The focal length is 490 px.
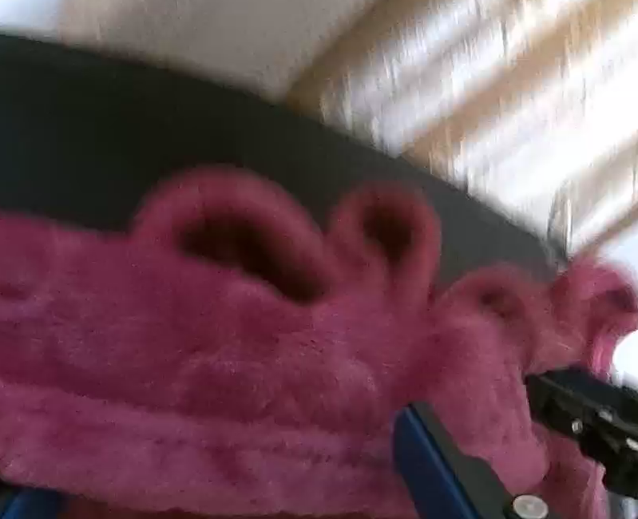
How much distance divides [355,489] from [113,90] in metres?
0.237

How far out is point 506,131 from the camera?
0.485 meters

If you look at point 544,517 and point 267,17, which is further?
point 267,17

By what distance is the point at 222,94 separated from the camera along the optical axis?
11.97 inches

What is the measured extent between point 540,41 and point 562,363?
31.6cm

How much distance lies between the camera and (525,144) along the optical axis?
512 millimetres

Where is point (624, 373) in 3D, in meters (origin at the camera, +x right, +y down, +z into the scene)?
(0.952, 0.332, 1.269)

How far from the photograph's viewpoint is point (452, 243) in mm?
426

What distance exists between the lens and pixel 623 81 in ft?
1.442

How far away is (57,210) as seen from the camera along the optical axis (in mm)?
192

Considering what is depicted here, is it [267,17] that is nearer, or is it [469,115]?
[267,17]

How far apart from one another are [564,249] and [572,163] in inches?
7.05

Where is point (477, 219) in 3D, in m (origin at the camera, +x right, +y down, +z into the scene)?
(0.169, -0.042, 0.500)

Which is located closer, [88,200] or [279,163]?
[88,200]

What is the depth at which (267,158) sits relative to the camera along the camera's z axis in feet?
0.989

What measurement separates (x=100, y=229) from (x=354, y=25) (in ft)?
0.714

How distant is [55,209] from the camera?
191 mm

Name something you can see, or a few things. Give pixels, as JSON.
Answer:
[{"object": "magenta fleece garment", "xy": [105, 373]}]
